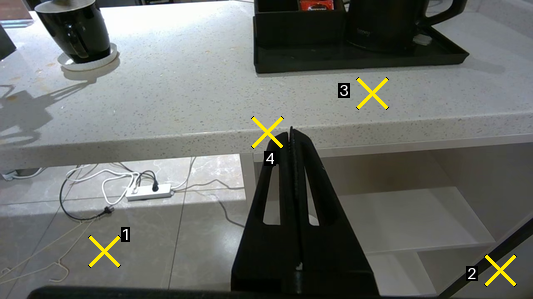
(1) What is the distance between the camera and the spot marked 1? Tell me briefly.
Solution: Maybe 43.5 inches.
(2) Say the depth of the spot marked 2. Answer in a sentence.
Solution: It's 25.0 inches away.
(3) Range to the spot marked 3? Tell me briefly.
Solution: Maybe 14.4 inches.
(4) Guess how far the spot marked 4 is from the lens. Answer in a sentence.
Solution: It's about 12.8 inches away.
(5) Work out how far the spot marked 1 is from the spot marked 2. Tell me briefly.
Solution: About 52.3 inches.
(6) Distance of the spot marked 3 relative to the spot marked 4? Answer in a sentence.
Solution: That's roughly 6.3 inches.
